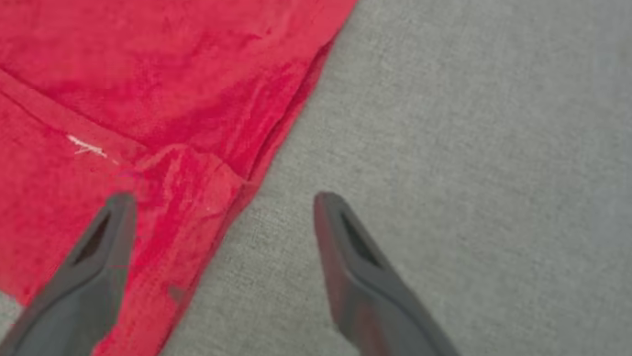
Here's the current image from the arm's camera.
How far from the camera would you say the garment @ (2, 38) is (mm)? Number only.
185

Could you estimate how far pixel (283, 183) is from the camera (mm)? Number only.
205

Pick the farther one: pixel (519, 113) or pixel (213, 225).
pixel (519, 113)

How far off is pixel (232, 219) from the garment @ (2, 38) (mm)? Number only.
140

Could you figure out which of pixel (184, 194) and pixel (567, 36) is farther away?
pixel (567, 36)

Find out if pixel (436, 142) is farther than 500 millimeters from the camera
No.

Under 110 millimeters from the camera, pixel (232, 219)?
No.

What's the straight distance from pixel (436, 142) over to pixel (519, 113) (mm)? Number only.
50

